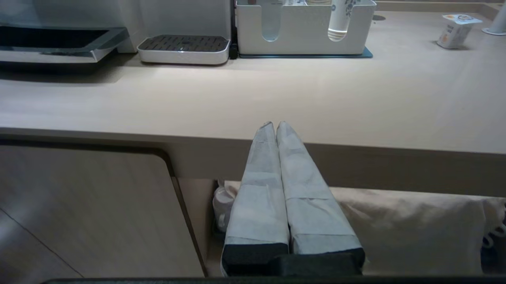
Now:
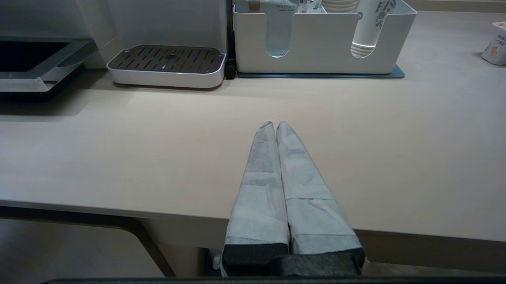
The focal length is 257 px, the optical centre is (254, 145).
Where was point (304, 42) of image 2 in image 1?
[291, 28]
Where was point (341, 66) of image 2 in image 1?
[321, 48]
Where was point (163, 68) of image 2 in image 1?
[180, 49]
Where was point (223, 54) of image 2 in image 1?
[228, 40]
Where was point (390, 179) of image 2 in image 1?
[351, 118]
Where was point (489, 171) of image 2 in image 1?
[426, 113]
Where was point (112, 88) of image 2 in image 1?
[140, 65]
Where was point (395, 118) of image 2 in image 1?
[361, 83]
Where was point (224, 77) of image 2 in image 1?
[229, 57]
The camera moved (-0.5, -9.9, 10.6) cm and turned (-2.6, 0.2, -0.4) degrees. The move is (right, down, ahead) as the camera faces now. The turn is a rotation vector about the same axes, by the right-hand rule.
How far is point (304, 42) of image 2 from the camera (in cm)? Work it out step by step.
Match in image 1: (291, 28)
Lens distortion: small
Corrected for the turn = (291, 28) rotated by (2.6, -0.2, 0.4) degrees = (292, 14)
Disparity in y = 14 - 42 = -28 px
Pixels from centre = 14 - 145 = -131 px
Depth = (focal length * move down - pixels from centre * move ahead) / disparity = (257 * (-9.9) - (-131) * 10.6) / (-28) = (-2544.3 - (-1388.6)) / (-28) = -1155.7 / (-28) = 41.3 cm
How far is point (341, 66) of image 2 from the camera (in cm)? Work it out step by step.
Match in image 1: (321, 48)
Lens distortion: small
Corrected for the turn = (321, 48) rotated by (2.6, -0.2, 0.4) degrees = (322, 35)
Disparity in y = 35 - 66 = -31 px
Pixels from centre = 35 - 145 = -110 px
Depth = (focal length * move down - pixels from centre * move ahead) / disparity = (257 * (-9.9) - (-110) * 10.6) / (-31) = (-2544.3 - (-1166)) / (-31) = -1378.3 / (-31) = 44.5 cm
